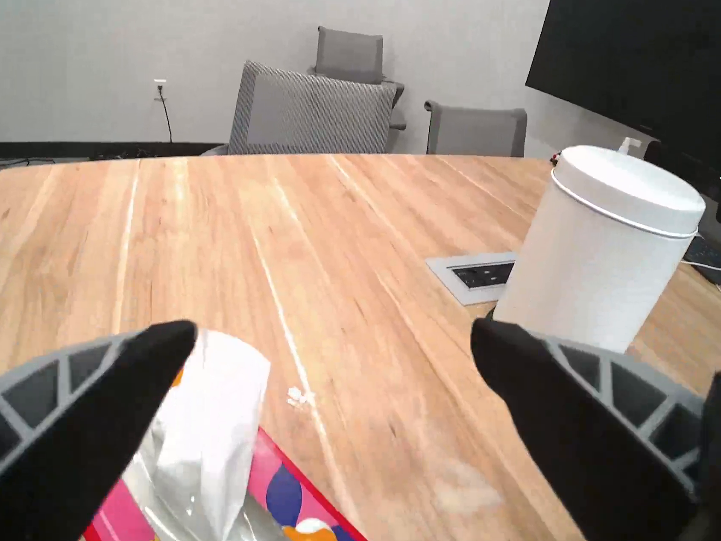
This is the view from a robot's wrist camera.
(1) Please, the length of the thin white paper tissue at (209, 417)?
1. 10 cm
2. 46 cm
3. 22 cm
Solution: 1.
